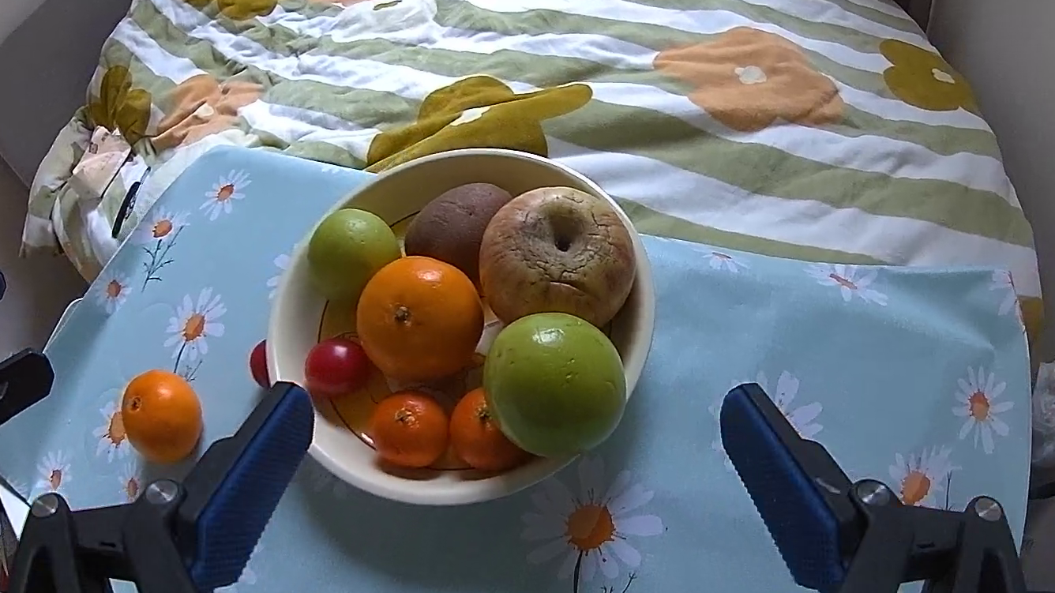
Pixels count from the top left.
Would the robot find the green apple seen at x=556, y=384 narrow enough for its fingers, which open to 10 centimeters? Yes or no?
Yes.

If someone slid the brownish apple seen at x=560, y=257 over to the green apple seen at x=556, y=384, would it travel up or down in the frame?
down

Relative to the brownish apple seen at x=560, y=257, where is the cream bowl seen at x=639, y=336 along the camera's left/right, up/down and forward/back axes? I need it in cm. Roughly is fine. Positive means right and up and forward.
[4, -4, 1]

